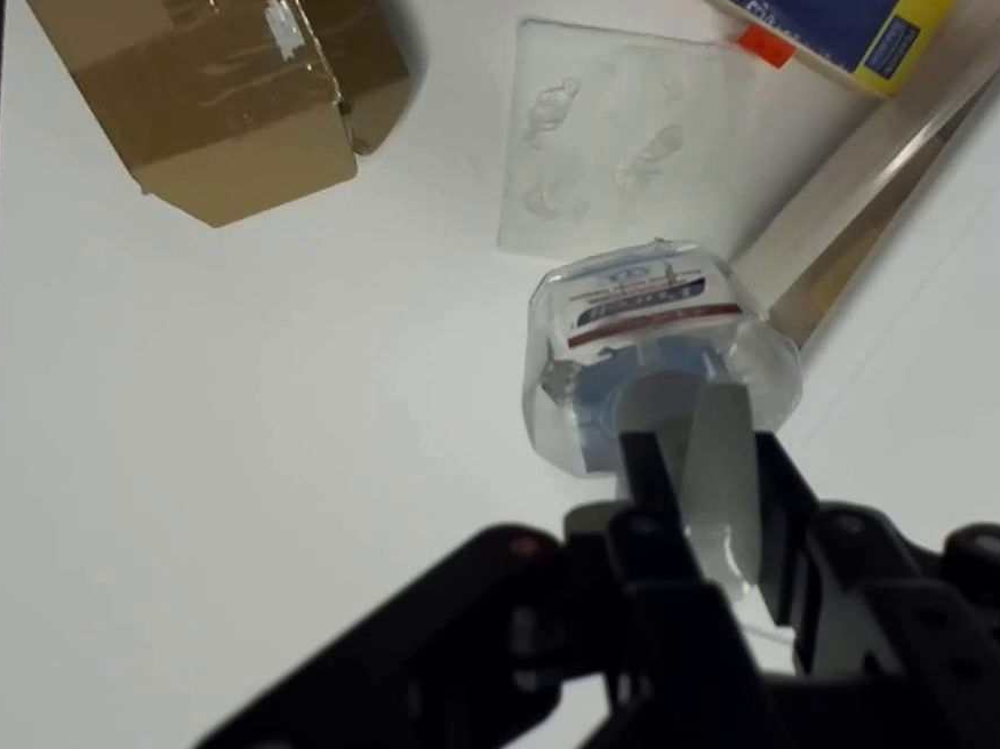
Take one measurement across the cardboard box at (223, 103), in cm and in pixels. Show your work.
True span ≈ 14.6 cm
Edges: (88, 103), (406, 103)
Apparent span = 406 - 88 = 318 px
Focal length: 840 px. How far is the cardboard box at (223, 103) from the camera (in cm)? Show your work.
Depth = focal length × true span / apparent span = 840 × 14.6 / 318 = 38.6 cm
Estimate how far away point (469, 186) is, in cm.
46.5
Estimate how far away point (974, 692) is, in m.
0.084
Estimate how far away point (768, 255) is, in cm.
41.9
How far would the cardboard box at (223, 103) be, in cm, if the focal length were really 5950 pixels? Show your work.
Depth = focal length × true span / apparent span = 5950 × 14.6 / 318 = 273.2 cm
